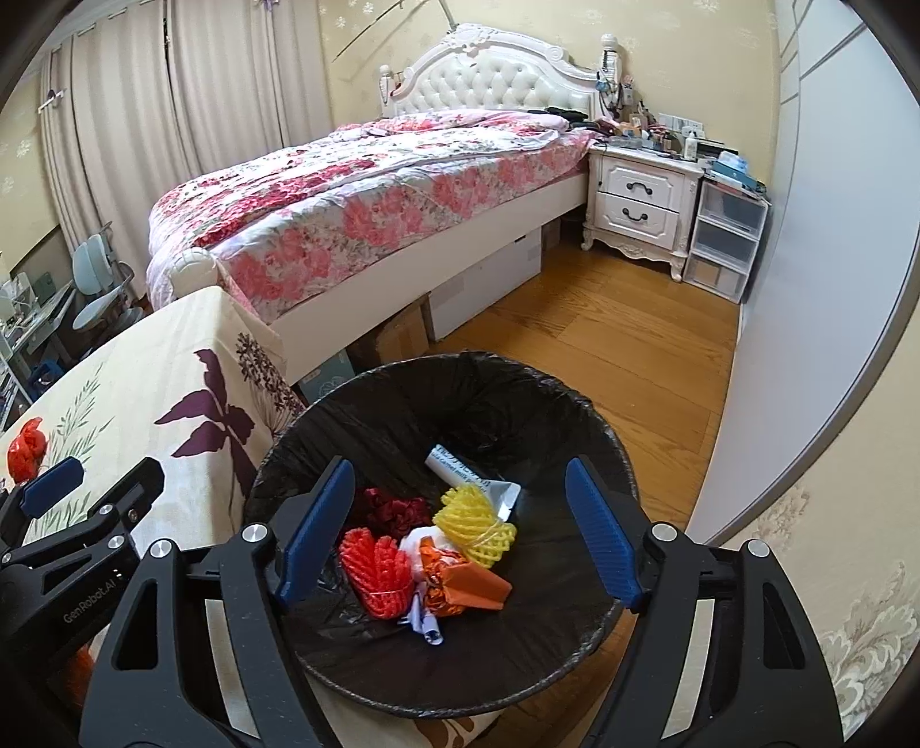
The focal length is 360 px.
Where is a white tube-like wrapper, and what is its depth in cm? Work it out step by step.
Location: (448, 468)
Edge pixels: (425, 459), (514, 504)
Size in the image = √((514 - 425)² + (504 - 459)²) = 100 px
Physical size ≈ 9.0 cm
Distance = focal length · physical size / size in the image = 360 · 9.0 / 100 = 32.4 cm
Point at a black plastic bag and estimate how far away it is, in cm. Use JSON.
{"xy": [512, 422], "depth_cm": 30.9}
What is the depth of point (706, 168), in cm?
105.2
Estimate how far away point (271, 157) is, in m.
1.639
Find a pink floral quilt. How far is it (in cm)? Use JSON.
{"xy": [292, 221], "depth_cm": 59.8}
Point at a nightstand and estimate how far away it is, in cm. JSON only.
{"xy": [640, 193], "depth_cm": 127.9}
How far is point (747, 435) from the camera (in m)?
0.538
